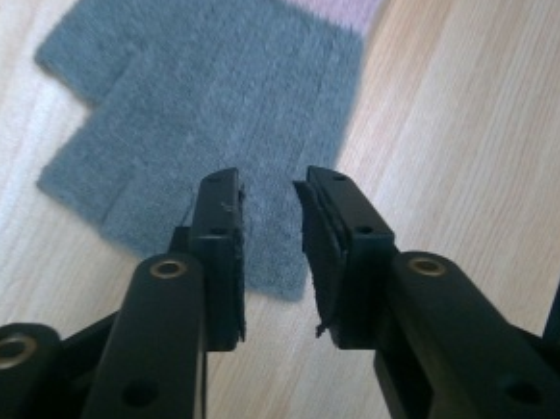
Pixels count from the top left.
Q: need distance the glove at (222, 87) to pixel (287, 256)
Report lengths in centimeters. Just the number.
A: 6.2
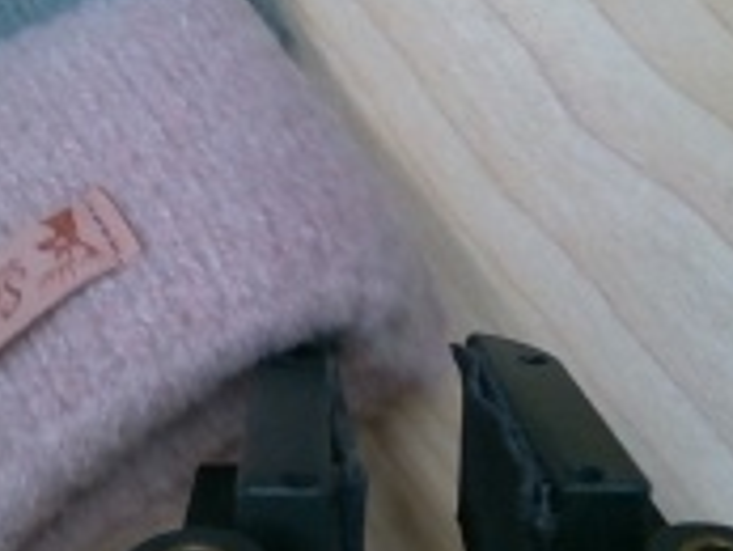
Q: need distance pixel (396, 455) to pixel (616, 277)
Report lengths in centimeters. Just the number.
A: 4.1
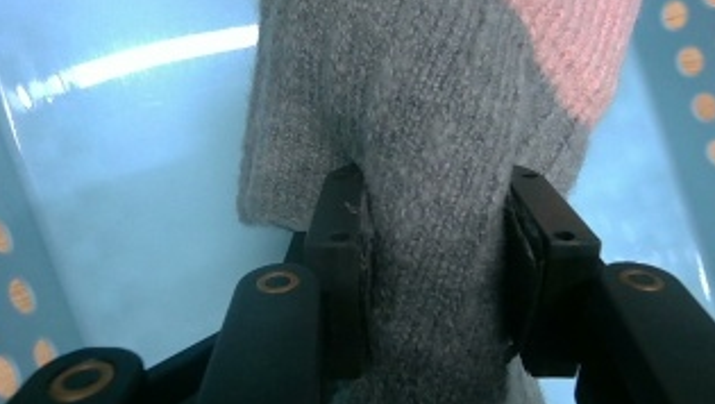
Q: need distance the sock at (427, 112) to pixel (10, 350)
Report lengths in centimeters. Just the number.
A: 10.3
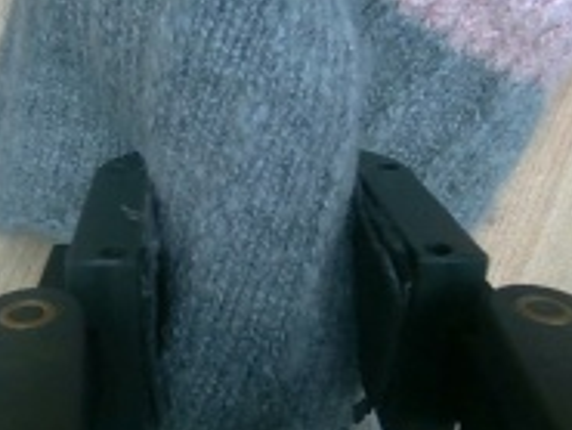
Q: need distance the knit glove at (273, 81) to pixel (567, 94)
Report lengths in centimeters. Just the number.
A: 7.0
